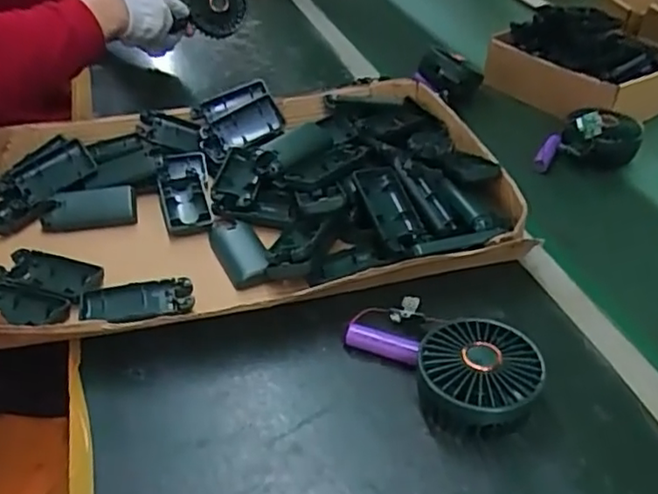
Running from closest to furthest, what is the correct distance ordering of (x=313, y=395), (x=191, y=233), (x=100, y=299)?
(x=313, y=395), (x=100, y=299), (x=191, y=233)

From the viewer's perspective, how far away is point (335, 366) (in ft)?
1.647

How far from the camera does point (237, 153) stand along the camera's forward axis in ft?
2.277

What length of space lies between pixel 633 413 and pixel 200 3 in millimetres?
783

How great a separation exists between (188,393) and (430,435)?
0.184 meters

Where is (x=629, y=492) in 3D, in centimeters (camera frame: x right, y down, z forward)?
(19.4, 15.8, 40.9)

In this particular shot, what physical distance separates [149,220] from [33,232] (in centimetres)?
11.2

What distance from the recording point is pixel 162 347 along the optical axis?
1.710 ft

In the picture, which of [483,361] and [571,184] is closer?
[483,361]

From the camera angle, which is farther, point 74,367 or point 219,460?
point 74,367

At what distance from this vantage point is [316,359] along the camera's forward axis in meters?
0.509

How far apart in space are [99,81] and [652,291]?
80.0cm

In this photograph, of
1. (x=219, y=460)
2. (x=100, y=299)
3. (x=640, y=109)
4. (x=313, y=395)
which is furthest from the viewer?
(x=640, y=109)

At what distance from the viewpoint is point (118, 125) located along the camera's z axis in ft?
2.314

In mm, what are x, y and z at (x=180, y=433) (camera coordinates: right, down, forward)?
(-107, 134, 450)

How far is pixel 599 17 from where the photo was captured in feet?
2.822

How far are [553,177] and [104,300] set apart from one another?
1.687 feet

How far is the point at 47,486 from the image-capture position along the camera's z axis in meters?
0.571

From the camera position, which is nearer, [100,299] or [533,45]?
[100,299]

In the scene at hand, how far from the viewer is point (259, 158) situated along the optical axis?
663 mm

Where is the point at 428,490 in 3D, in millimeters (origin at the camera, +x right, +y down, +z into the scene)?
(66, 162, 417)

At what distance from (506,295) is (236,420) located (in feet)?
0.885

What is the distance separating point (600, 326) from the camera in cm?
54.1
